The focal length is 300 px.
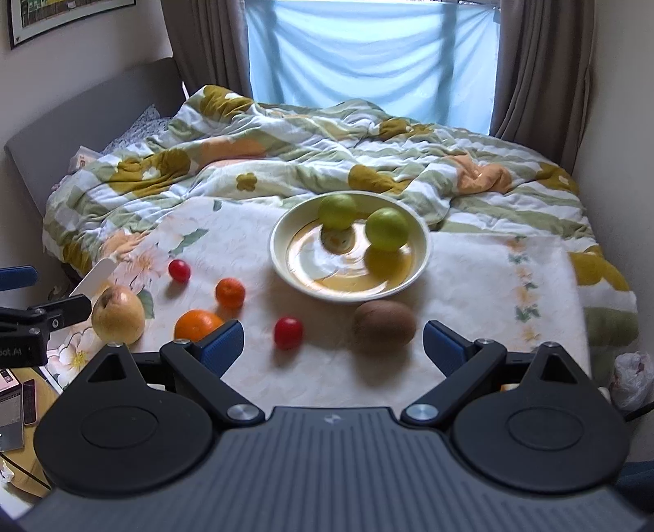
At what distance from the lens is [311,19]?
1172mm

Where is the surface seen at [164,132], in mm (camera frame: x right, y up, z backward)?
(-659, 477, -1004)

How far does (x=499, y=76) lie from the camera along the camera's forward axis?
39.64 inches

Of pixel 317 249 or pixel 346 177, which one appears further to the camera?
pixel 346 177

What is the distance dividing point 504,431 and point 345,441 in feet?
0.104

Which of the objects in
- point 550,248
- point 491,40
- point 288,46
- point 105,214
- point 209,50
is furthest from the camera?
point 288,46

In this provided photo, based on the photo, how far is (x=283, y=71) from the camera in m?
1.408

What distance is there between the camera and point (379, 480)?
0.039 meters

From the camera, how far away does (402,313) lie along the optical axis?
0.899 ft

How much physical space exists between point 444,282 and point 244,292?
9.06 inches

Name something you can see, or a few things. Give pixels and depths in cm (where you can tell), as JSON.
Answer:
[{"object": "mandarin", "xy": [229, 292], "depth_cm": 31.2}, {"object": "grey headboard", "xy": [81, 119]}, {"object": "brown kiwi", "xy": [383, 322], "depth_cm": 26.8}, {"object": "cream bowl", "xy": [278, 255], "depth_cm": 35.5}, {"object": "yellow apple", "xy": [118, 314], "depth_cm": 25.8}, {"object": "plastic bag", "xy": [632, 378]}]

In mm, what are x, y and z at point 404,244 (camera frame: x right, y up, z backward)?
(86, 11, -355)

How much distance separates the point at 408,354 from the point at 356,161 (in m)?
0.650

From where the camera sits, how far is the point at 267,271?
36.7cm

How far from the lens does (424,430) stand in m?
0.051

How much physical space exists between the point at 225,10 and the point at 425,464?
5.383 ft

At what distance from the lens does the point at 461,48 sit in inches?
42.14

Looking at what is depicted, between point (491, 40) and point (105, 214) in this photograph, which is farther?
point (491, 40)
